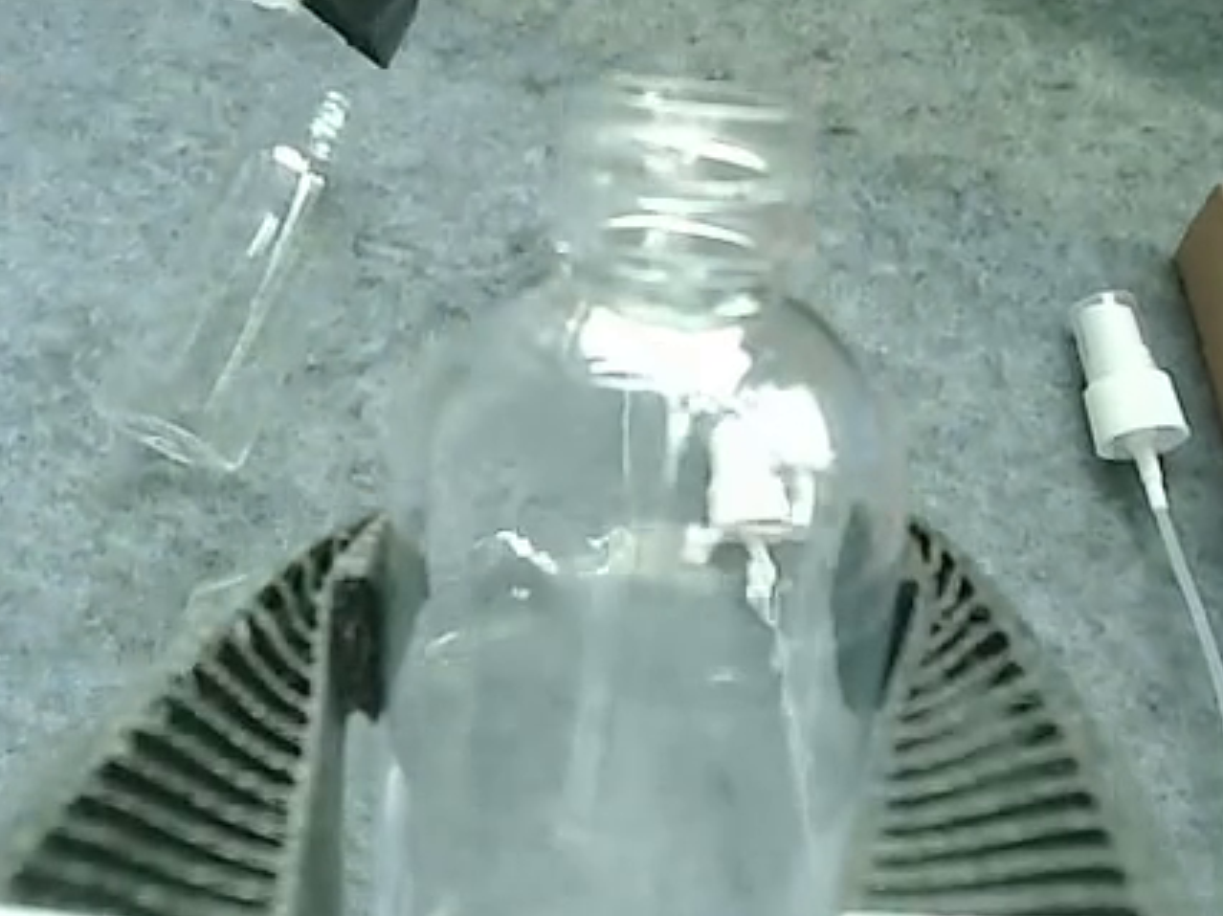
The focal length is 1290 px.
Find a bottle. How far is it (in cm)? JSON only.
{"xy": [190, 383], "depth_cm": 37.0}
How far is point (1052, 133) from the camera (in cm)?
38.8
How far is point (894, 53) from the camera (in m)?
0.403
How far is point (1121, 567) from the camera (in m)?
0.335
